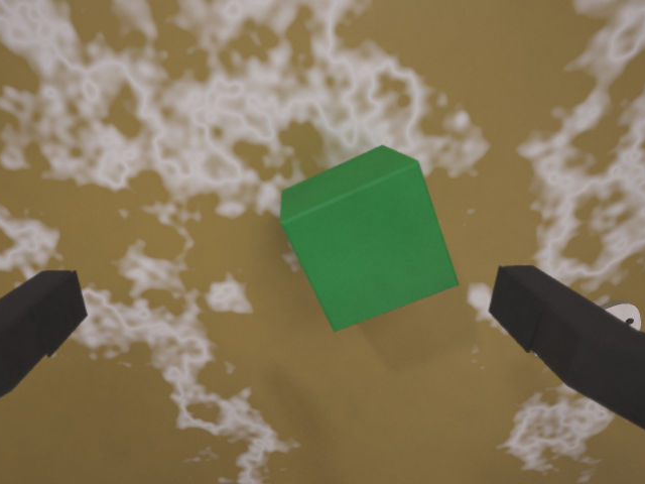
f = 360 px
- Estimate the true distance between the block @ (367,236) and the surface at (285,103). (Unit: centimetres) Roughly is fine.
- about 7 cm
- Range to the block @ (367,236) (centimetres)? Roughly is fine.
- about 12 cm
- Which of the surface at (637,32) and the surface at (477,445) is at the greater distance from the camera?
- the surface at (477,445)
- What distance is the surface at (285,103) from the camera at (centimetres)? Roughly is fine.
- about 14 cm
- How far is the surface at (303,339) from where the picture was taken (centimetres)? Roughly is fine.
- about 18 cm
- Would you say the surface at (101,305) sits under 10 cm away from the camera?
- no
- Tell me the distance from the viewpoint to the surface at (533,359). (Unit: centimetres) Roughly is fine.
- about 20 cm
